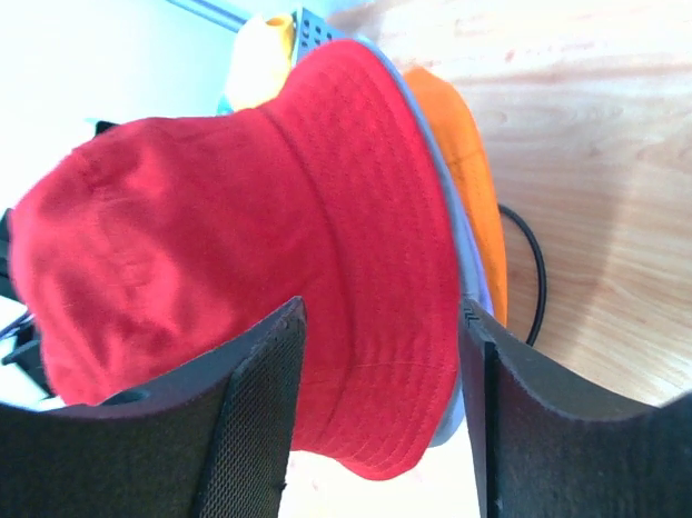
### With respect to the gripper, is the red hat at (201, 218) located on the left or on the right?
left

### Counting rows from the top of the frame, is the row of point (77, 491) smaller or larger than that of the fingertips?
larger

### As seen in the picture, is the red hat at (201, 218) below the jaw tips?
no

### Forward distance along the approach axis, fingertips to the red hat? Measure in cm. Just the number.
3.5

